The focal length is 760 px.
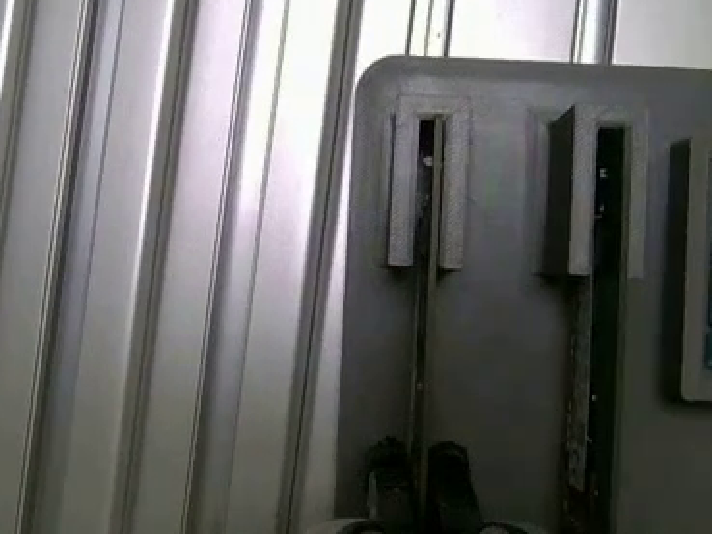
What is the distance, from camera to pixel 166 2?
0.18 metres

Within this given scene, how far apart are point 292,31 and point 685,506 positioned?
0.14 meters

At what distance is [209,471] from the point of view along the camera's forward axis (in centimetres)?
18.5

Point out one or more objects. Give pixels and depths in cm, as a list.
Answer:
- ram (419,340): 16.6 cm

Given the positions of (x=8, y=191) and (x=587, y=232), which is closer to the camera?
(x=587, y=232)

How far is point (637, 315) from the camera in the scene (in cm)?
17.0

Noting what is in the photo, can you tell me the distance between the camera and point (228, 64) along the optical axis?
18.6cm

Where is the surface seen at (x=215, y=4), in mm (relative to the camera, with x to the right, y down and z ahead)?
(-35, -65, 186)

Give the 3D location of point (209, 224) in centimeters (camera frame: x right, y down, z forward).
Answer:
(-3.6, -1.0, 18.6)

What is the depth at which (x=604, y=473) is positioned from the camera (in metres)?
0.15

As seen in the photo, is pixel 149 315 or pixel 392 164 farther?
pixel 149 315

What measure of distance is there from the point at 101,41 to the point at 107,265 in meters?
0.06

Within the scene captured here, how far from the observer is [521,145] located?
17.2 cm

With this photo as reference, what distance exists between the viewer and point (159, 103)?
0.608 ft

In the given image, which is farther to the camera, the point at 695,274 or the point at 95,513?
the point at 95,513

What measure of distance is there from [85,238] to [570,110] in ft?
0.39

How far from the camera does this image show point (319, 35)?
0.18 meters

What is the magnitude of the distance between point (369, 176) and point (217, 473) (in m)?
0.08
